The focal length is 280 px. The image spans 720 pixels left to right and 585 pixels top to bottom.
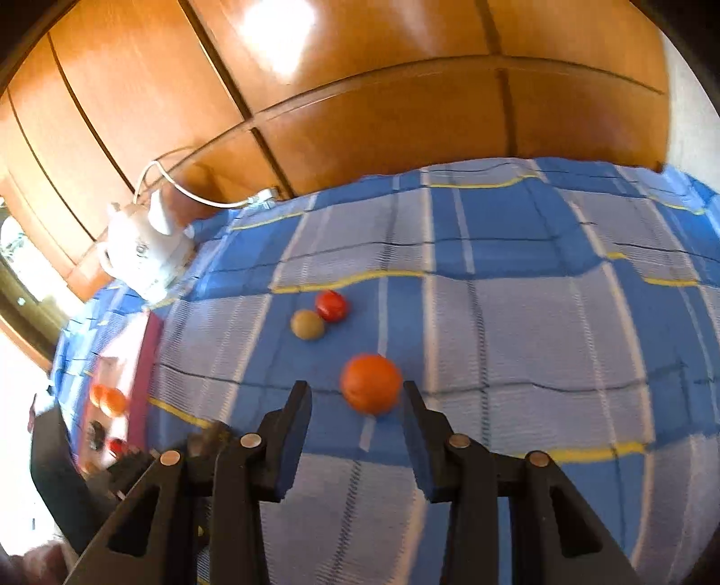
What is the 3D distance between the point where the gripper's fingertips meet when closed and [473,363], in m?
0.09

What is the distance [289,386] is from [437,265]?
0.542 ft

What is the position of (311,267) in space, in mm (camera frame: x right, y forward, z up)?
(-46, 295, 51)

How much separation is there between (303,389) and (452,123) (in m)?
0.40

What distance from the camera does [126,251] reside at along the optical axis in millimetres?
335

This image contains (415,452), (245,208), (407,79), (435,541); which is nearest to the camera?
(415,452)

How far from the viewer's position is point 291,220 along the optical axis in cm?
38.1

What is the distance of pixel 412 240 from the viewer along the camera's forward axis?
26.8 cm

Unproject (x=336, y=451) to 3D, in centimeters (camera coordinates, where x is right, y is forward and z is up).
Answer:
(-1.2, 16.8, -9.1)

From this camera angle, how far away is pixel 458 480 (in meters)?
0.06

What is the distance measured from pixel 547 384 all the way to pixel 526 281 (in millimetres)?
92

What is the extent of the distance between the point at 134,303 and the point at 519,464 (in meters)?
0.65

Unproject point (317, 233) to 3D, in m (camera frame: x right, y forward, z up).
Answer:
(-0.046, 0.334, 0.101)

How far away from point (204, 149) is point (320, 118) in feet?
0.74

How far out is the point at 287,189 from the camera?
45.0 centimetres

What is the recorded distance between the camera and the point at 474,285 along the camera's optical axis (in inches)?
8.45

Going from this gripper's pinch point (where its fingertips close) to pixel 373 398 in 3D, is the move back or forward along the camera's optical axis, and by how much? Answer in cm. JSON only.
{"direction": "forward", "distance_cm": 3.0}

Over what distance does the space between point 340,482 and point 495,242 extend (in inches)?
9.44

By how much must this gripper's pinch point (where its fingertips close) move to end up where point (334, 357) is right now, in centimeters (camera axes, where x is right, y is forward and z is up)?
(-1.7, 8.9, 0.2)

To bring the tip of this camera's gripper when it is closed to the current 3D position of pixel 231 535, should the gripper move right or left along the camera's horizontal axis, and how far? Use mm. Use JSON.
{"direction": "left", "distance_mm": 27}

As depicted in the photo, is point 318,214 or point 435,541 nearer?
point 435,541

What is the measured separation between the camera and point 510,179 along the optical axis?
27.6 centimetres

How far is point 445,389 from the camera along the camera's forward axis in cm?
16.9

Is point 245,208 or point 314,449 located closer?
point 314,449

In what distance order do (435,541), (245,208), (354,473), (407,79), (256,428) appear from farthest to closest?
(245,208) → (407,79) → (256,428) → (354,473) → (435,541)

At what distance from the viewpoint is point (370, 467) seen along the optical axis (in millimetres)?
154

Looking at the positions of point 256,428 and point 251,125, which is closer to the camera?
point 256,428
